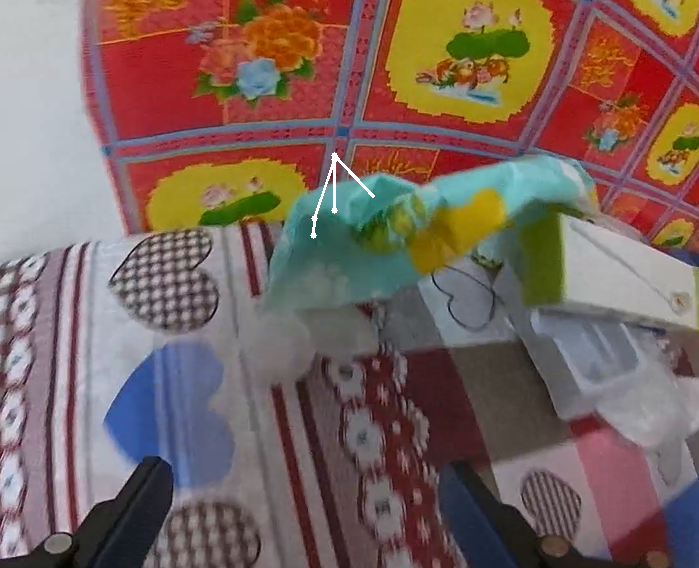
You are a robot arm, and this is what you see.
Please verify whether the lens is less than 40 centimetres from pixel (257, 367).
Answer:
Yes
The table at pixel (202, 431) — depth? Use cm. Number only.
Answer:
18.4
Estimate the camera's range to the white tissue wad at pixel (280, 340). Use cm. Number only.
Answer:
22.7
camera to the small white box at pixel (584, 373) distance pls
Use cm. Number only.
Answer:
21.7
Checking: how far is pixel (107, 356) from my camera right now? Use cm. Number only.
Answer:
19.7
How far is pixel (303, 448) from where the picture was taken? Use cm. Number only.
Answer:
18.9
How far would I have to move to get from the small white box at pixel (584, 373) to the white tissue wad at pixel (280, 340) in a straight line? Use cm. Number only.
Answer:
19.3
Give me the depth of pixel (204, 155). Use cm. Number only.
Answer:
22.8
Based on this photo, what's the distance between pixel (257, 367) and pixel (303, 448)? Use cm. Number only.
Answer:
5.3
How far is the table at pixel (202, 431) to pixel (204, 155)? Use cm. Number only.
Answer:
16.4
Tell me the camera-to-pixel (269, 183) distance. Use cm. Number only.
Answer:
26.4
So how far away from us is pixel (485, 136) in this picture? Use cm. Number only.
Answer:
27.3
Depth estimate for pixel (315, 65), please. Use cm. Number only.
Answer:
20.1
